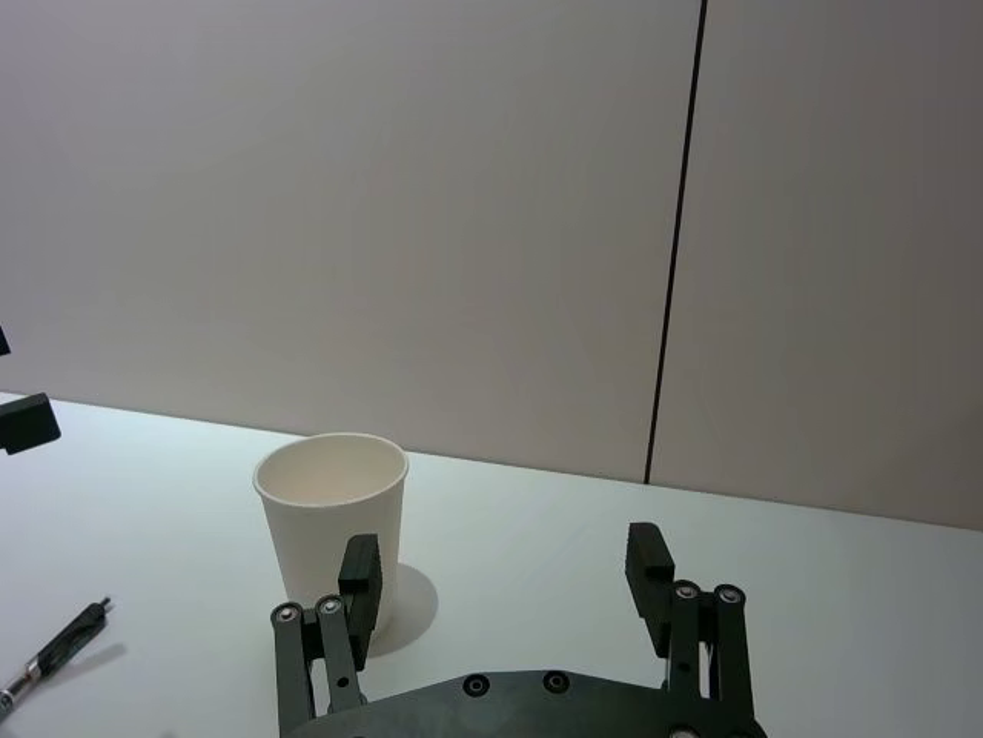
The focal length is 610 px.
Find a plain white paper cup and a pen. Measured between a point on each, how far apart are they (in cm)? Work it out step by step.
Plain white paper cup: pixel (329, 488), depth ≈ 40.3 cm
Pen: pixel (83, 629), depth ≈ 37.9 cm
Difference across the image ≈ 17.2 cm
Depth difference = 40.3 - 37.9 = 2.4 cm
Total distance = √(difference across the image² + depth difference²) = √(17.2² + 2.4²) = 17.4 cm
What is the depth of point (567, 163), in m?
0.484
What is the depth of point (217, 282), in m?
0.599
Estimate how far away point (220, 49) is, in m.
0.513
